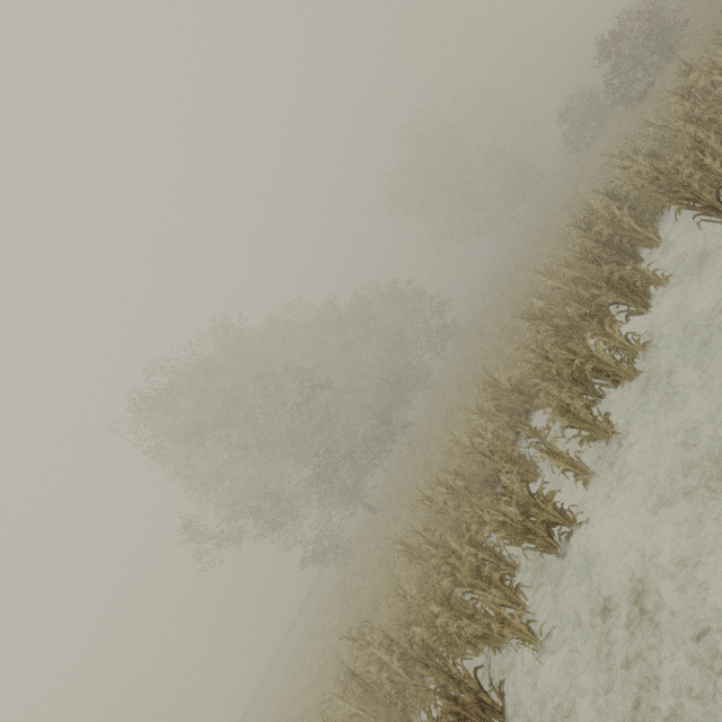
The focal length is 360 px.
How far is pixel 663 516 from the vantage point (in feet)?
18.1

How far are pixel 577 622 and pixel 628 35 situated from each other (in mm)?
24905

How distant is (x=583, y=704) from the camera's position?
199 inches

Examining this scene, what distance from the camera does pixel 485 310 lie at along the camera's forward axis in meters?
29.0

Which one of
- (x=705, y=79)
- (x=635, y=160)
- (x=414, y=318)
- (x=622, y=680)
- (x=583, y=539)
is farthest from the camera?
(x=414, y=318)

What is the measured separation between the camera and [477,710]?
209 inches

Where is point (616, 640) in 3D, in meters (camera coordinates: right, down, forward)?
(3.64, 3.98, 5.15)

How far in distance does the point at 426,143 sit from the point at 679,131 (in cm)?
3386

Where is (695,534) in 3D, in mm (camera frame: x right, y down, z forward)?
(4593, 2378, 4957)

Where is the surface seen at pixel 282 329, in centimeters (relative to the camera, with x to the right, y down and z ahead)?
(-660, -261, 3038)

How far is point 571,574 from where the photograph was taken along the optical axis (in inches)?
255

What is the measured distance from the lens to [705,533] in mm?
4848

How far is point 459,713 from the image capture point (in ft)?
17.5

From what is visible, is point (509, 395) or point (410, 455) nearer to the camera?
point (509, 395)

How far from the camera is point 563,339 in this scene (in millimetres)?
9750

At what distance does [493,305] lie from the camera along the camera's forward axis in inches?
1121

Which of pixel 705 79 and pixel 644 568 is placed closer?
pixel 644 568

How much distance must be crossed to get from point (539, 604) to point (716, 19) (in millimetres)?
21816

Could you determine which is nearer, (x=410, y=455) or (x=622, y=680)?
(x=622, y=680)

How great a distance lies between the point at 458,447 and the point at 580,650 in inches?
240

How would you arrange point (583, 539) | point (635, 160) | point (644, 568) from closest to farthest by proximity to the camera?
point (644, 568), point (583, 539), point (635, 160)
